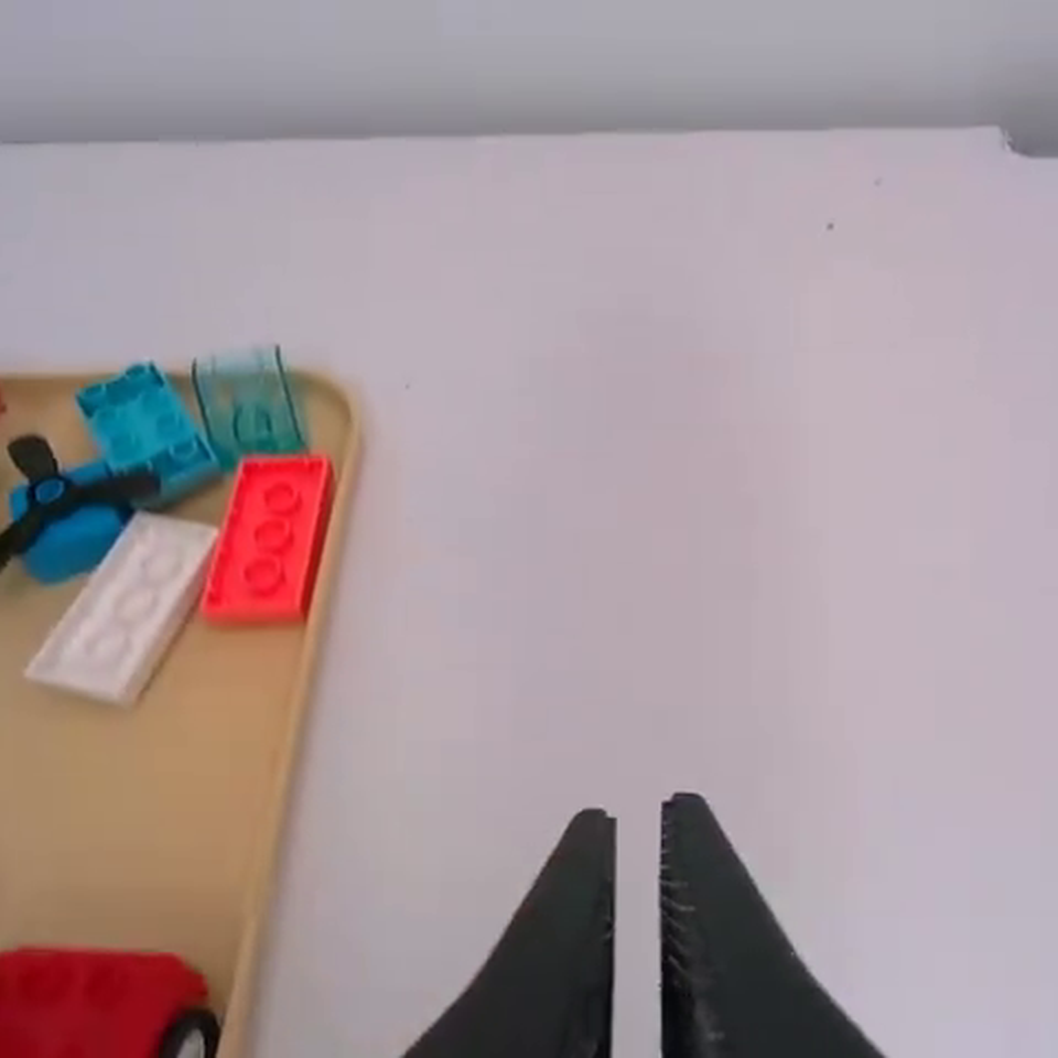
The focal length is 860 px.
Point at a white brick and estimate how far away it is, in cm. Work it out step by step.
Position in the image: (126, 609)
Endpoints: (75, 692), (189, 521)
Apparent span = √((189 - 75)² + (692 - 521)²) = 206 px
Actual span ≈ 6.5 cm
Distance = focal length · actual span / apparent span = 860 · 6.5 / 206 = 27.1 cm
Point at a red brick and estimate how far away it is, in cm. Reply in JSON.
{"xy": [267, 538], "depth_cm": 29.3}
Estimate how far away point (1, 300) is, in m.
0.385
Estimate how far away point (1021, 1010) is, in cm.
22.3
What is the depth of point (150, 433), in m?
0.308
